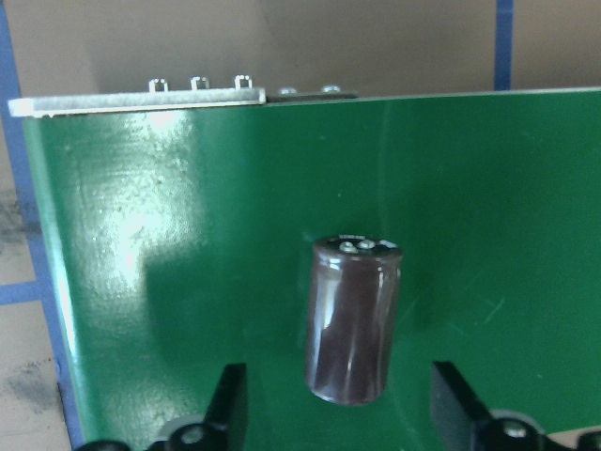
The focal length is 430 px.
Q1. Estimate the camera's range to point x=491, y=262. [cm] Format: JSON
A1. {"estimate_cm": 17.5}

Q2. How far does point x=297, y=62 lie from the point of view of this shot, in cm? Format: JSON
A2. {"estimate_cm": 21.3}

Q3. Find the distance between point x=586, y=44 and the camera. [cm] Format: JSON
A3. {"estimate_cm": 23.6}

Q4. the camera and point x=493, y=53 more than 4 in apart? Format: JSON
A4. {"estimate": true}

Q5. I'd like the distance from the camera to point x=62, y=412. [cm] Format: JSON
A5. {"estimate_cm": 23.1}

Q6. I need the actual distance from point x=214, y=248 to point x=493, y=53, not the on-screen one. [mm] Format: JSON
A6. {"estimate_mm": 180}

